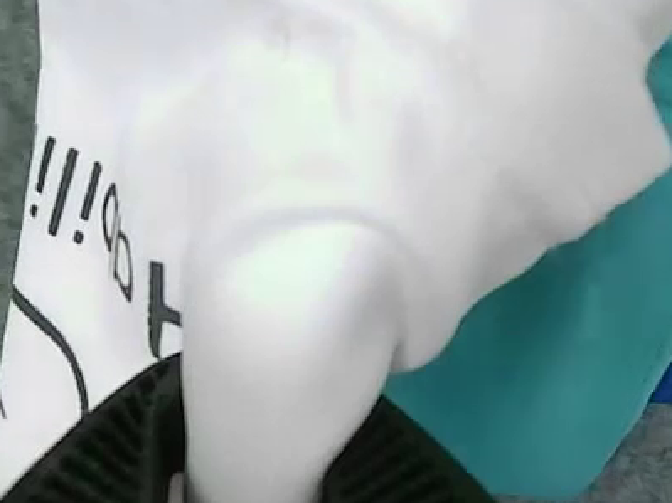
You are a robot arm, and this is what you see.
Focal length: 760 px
Say which is more distant from the camera: the surface at (106, 478) or the surface at (551, 386). Format: JSON -> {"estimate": "surface at (551, 386)"}
Say which is more distant from the camera: the surface at (484, 404) or the surface at (430, 463). Format: JSON -> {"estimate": "surface at (484, 404)"}
Say which is more distant from the camera: the surface at (634, 456) or the surface at (90, 436). Format: JSON -> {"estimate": "surface at (634, 456)"}
Distance, the surface at (90, 436) to the surface at (106, 478) in centimeters? Format: JSON -> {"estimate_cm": 0.9}
